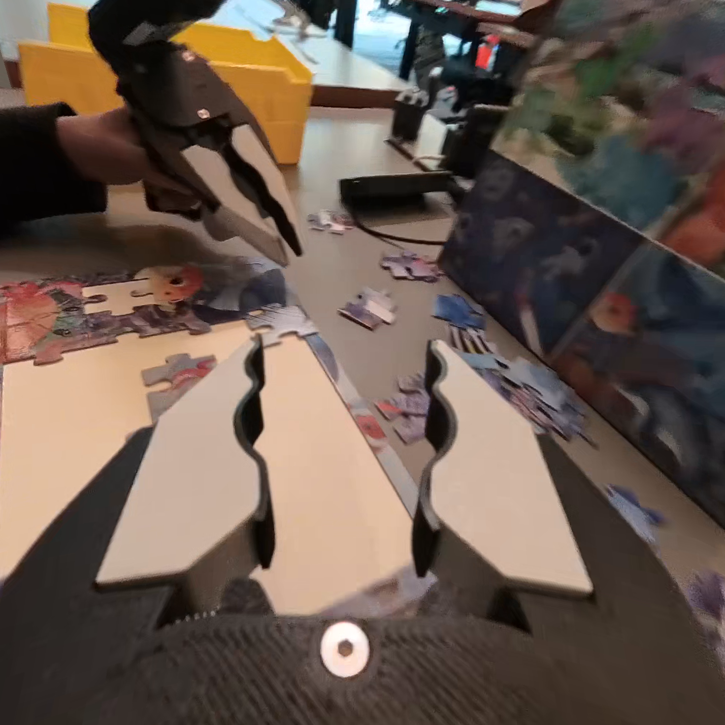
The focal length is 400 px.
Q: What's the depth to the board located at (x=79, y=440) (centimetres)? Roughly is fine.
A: 21 cm
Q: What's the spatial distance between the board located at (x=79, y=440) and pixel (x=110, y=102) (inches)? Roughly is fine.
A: 15 in
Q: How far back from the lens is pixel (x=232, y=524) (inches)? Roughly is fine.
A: 3 in
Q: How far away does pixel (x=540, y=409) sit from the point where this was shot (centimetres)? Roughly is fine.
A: 29 cm
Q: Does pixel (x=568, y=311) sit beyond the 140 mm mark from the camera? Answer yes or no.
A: Yes
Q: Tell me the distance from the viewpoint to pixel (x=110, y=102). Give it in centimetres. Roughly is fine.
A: 41 cm
